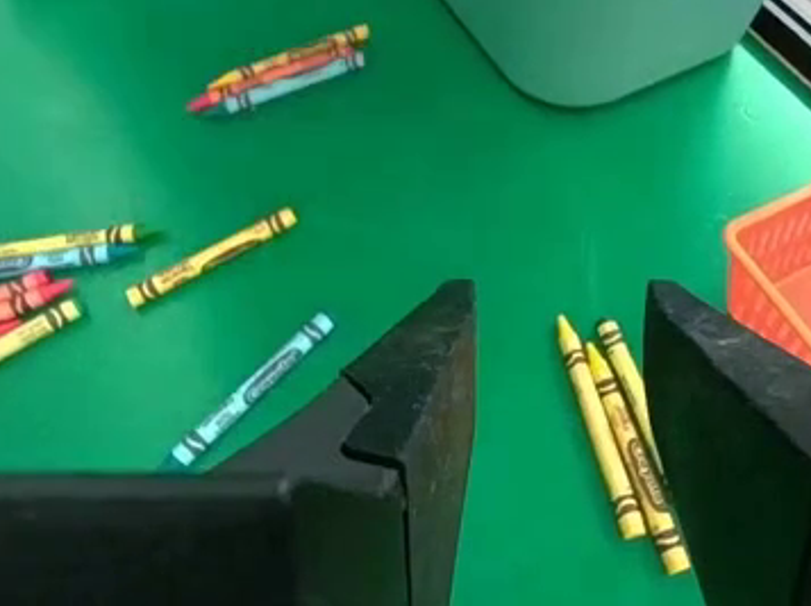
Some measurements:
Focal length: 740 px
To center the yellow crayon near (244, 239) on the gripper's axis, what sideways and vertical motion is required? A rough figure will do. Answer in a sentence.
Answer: The in-plane displacement from the gripper axis to the yellow crayon near (244, 239) amounts to 128 mm left and 81 mm down.
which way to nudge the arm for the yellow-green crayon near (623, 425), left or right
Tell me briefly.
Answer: Should be right.
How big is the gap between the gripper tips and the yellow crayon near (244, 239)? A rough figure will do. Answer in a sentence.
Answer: The fingertips are 261 mm from the yellow crayon near (244, 239).
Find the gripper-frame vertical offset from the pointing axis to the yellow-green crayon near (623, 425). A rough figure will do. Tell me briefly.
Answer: Around 131 mm down, I think.
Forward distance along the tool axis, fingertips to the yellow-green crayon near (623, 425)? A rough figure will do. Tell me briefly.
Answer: The yellow-green crayon near (623, 425): 146 mm.
